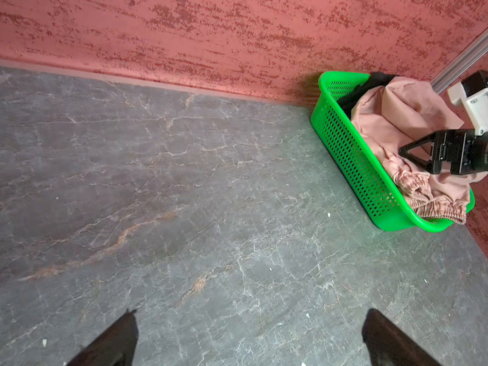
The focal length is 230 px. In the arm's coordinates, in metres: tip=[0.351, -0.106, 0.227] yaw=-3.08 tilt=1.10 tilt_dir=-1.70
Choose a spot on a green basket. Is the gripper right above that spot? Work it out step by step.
Green basket: at (390, 212)
Going straight down, the gripper lands at: (180, 347)
Offset right in the image ~ 0.345 m
Offset up in the image ~ 0.202 m
Image right, in the arm's axes = (cos(yaw), sin(yaw)) = (cos(-3.08), sin(-3.08)) = (-0.998, -0.062)
Image up, in the arm's axes = (-sin(yaw), cos(yaw)) = (0.062, -0.998)
Move = offset right * image right + offset up * image up = 0.345 * (-0.998, -0.062) + 0.202 * (0.062, -0.998) = (-0.332, -0.223) m
Target = tip + move = (0.351, -0.106) + (-0.332, -0.223) = (0.019, -0.329) m
Length of the move = sqrt((-0.332)**2 + (-0.223)**2) = 0.400 m
Lined up (within 0.02 m)? 0.400 >= 0.02, so no
